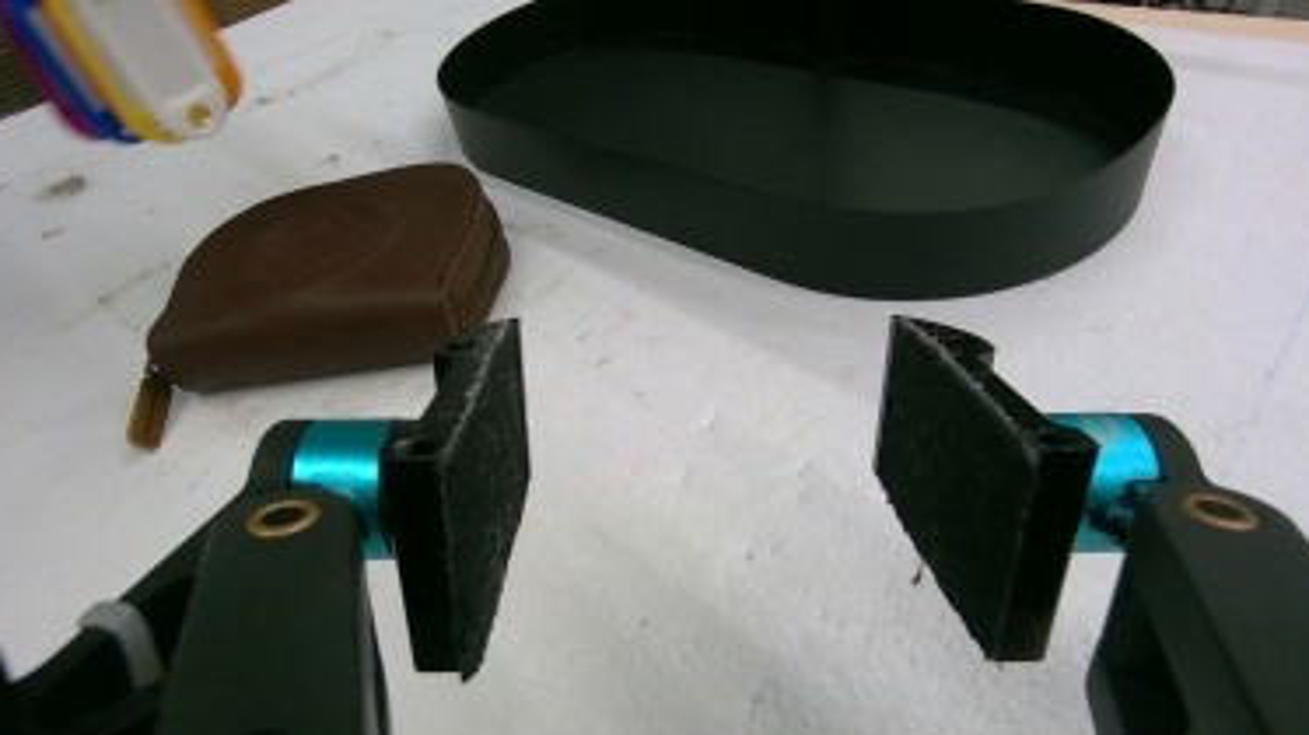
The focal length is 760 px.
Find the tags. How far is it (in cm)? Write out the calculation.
Pixel: (120, 64)
Edge pixels: (29, 71), (239, 71)
Apparent size = 239 - 29 = 210 px
True size ≈ 5.6 cm
Distance from the camera = focal length · true size / apparent size = 760 · 5.6 / 210 = 20.3 cm
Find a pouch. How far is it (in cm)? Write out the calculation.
Pixel: (323, 278)
Edge pixels: (166, 306), (504, 249)
Apparent size = √((504 - 166)² + (306 - 249)²) = 343 px
True size ≈ 10.9 cm
Distance from the camera = focal length · true size / apparent size = 760 · 10.9 / 343 = 24.2 cm
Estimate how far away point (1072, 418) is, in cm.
8.8
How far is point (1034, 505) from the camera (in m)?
0.077
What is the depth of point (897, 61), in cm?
32.7
